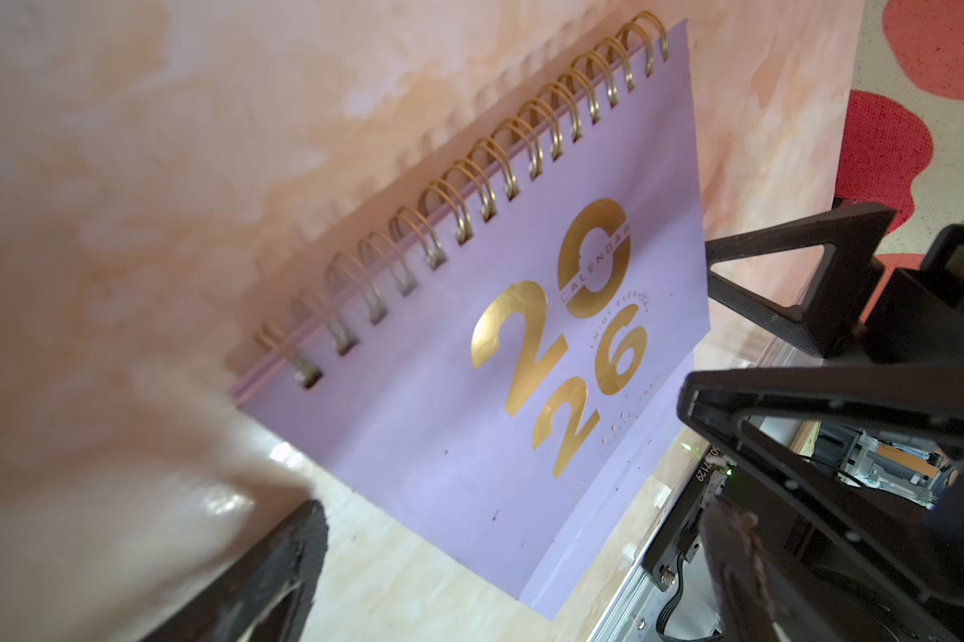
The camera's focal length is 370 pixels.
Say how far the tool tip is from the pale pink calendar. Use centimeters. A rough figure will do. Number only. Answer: 3
